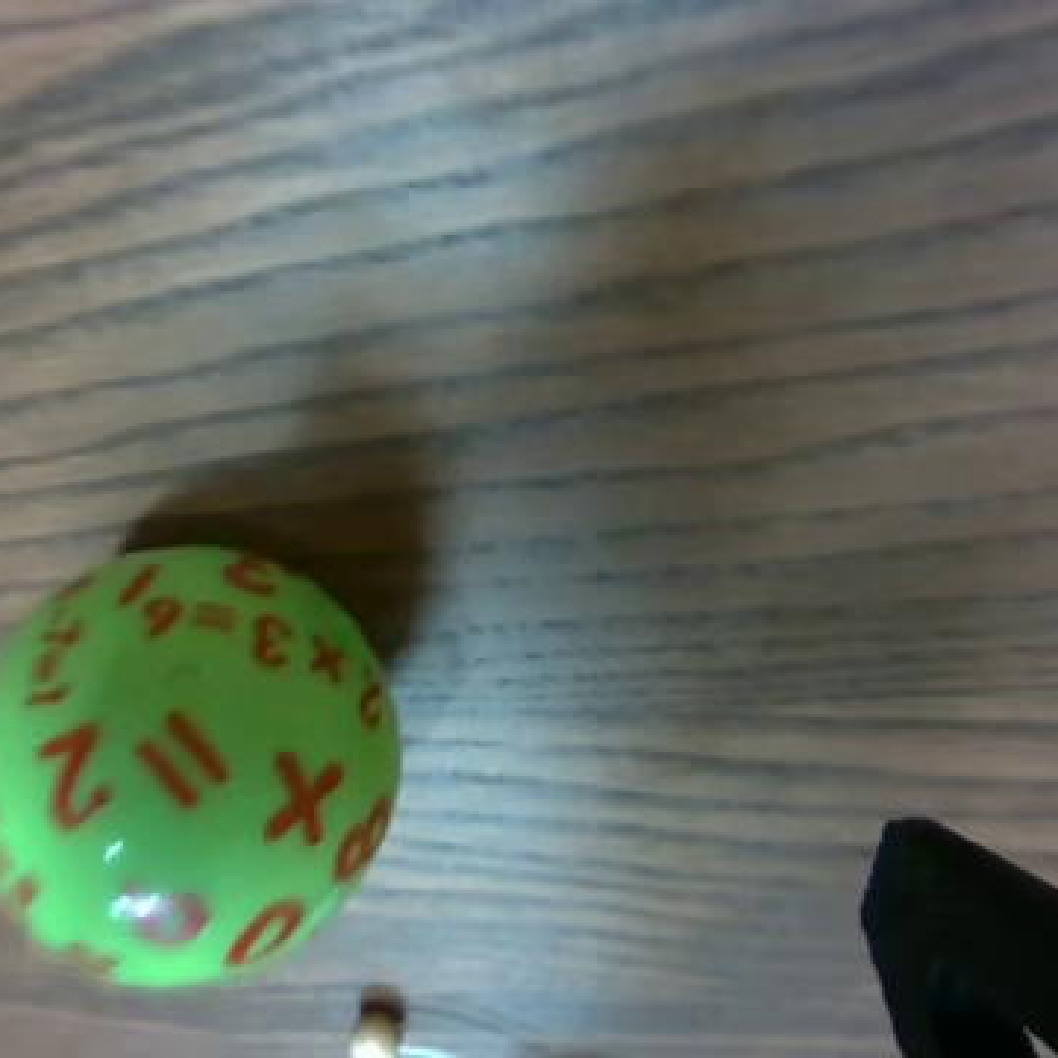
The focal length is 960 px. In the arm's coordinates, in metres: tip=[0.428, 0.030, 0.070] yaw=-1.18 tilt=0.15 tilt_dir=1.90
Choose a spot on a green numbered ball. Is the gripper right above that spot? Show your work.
Green numbered ball: pixel (183, 750)
Spot straight below the gripper: (469, 549)
Error right in the picture ≈ -0.031 m
Error up in the picture ≈ -0.005 m
Picture right, in the arm's axes = (cos(yaw), sin(yaw)) = (cos(-1.18), sin(-1.18)) = (0.381, -0.925)
Picture up, in the arm's axes = (-sin(yaw), cos(yaw)) = (0.925, 0.381)
Move = error right * picture right + error up * picture up = -0.031 * (0.381, -0.925) + (-0.005) * (0.925, 0.381) = (-0.016, 0.027) m
New position = tip + move = (0.428, 0.030) + (-0.016, 0.027) = (0.412, 0.057) m
Distance to move = sqrt((-0.016)^2 + 0.027^2) = 0.031 m
Lined up (within 0.02 m)? 0.031 >= 0.02, so no
